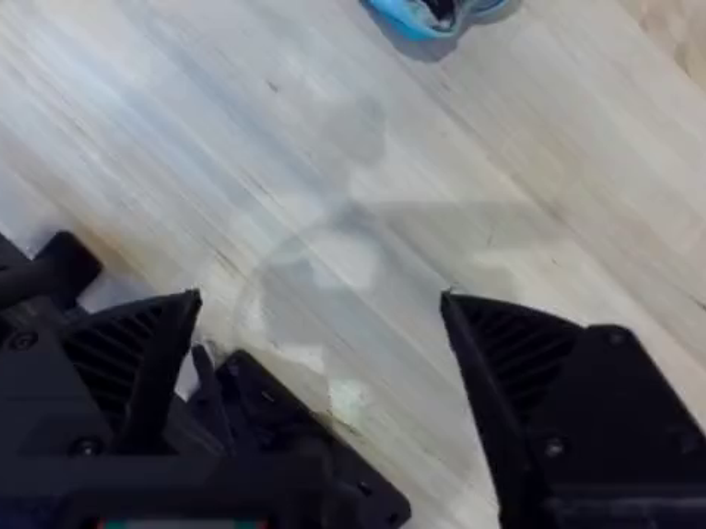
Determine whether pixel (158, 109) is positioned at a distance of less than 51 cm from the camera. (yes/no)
Yes
